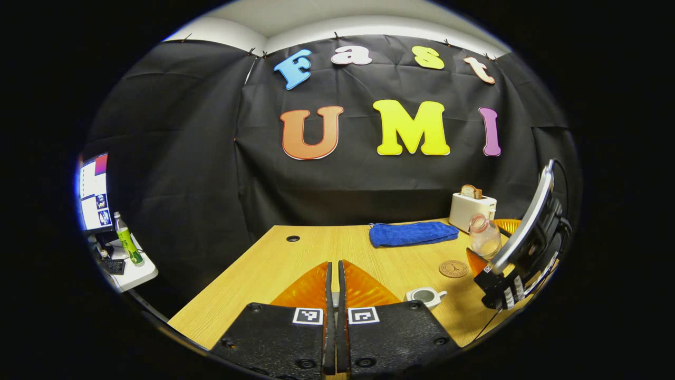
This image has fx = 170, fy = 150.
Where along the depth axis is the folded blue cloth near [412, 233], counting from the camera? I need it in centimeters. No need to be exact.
55 centimeters
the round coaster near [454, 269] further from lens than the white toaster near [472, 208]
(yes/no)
No
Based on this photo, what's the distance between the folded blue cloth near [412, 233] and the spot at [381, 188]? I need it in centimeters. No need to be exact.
25 centimeters
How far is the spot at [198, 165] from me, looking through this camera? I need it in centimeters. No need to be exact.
54 centimeters
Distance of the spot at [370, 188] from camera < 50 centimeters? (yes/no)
No
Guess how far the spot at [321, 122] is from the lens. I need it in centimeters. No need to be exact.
72 centimeters
